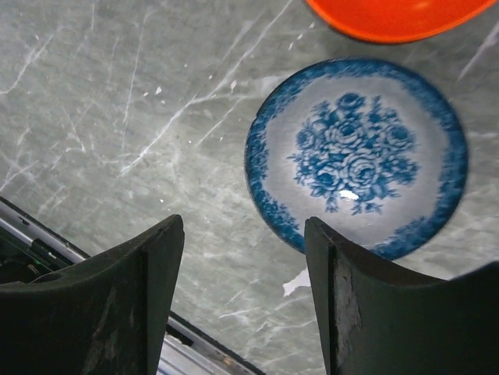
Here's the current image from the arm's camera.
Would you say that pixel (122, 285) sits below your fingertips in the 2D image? Yes
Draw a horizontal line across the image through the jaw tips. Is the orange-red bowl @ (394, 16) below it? No
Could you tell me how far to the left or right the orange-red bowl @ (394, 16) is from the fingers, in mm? 72 millimetres right
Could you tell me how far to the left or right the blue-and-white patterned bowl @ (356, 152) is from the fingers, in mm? 72 millimetres right
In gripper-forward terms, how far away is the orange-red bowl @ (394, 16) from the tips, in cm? 8.0 centimetres
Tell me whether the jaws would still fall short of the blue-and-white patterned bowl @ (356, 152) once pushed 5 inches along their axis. No
